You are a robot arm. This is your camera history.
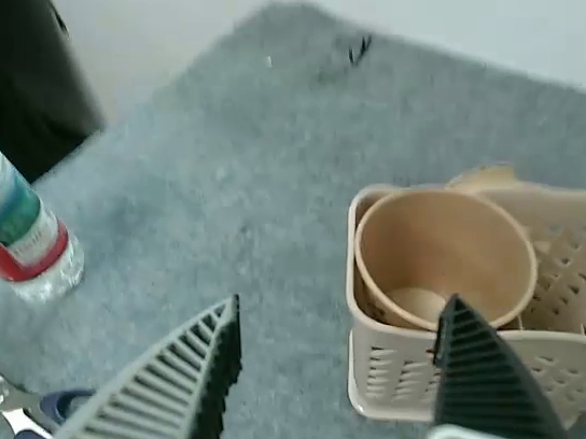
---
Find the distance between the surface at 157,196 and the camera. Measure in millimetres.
441
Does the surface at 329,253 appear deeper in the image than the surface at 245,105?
no
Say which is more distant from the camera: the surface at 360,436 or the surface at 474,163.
surface at 474,163
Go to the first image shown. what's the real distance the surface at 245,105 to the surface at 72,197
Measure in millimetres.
186
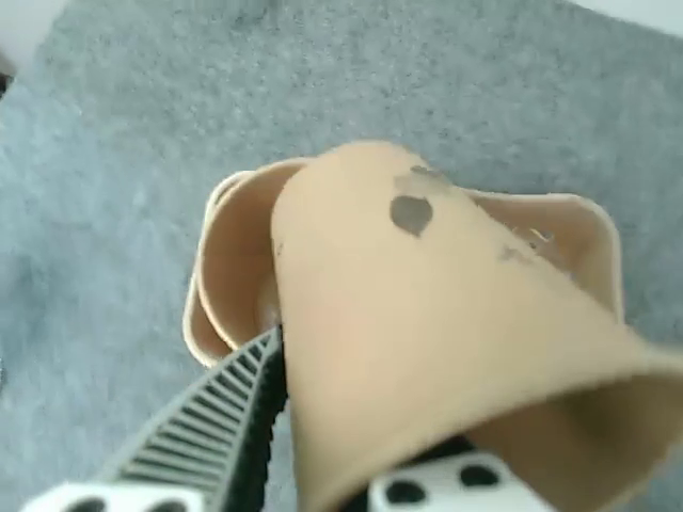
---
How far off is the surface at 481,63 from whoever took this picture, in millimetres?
346
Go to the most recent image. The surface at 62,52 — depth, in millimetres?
367
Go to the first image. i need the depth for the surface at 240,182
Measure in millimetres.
439
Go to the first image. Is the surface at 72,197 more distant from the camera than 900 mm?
no
